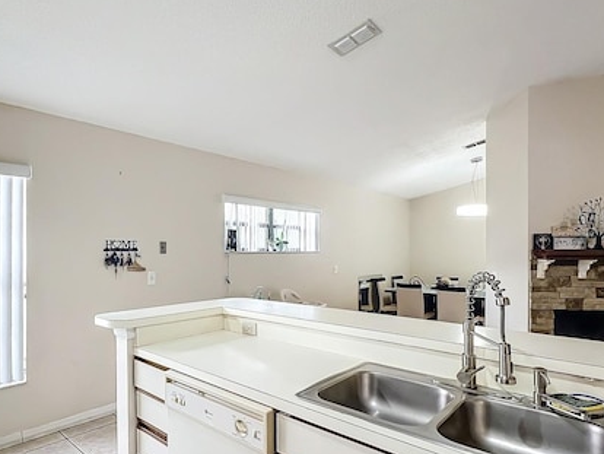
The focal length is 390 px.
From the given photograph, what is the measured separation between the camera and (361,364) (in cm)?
168

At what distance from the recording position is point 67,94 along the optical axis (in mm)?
2481

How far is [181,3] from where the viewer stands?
1912mm

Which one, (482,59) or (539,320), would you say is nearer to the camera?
(482,59)

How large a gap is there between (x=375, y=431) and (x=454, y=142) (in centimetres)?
457

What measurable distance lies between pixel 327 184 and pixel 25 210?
4.23m

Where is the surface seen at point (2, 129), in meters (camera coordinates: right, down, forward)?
(-2.06, -0.68, 2.43)

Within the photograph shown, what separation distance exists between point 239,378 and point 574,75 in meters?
3.86

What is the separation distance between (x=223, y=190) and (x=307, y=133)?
41.1 inches

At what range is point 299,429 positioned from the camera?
1.24m

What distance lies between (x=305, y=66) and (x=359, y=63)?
365 mm

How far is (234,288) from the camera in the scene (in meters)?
4.25

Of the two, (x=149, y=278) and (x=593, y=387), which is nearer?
(x=593, y=387)

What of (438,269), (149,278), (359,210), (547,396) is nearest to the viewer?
(547,396)

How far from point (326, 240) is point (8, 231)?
4263mm

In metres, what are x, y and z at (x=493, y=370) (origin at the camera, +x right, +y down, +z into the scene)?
(0.65, 0.51, 1.49)

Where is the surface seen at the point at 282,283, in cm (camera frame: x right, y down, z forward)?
(-29, 73, 498)

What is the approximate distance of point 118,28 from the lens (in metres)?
1.98

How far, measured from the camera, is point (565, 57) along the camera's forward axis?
3.38 meters

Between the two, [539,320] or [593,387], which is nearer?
[593,387]

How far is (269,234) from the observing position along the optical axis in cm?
491

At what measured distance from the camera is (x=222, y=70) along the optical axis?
2584mm

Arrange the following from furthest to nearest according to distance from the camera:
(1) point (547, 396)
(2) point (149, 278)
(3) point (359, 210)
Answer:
(3) point (359, 210) > (2) point (149, 278) > (1) point (547, 396)
